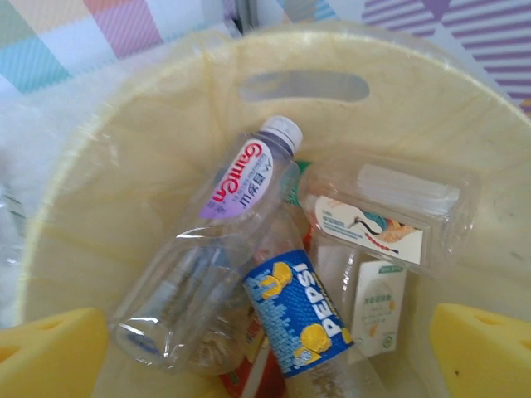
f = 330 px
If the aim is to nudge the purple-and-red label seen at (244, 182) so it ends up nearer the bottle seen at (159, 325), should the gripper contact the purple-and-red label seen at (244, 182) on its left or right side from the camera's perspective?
Right.
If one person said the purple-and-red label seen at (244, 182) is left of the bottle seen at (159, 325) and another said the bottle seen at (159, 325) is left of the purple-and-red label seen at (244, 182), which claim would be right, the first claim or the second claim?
The second claim.
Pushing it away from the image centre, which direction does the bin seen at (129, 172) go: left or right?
Left.
